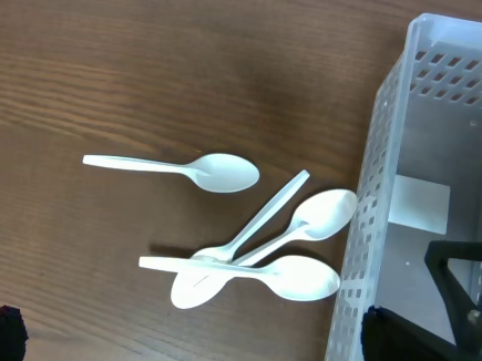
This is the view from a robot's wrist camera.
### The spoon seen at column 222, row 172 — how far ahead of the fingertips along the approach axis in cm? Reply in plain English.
It's 23.8 cm.

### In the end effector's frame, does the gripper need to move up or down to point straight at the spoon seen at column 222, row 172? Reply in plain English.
You'd move down.

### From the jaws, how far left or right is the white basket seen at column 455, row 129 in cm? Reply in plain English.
Estimate: 25.0 cm to the right.

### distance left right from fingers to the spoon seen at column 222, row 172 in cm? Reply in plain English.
Estimate: 3.1 cm to the right.

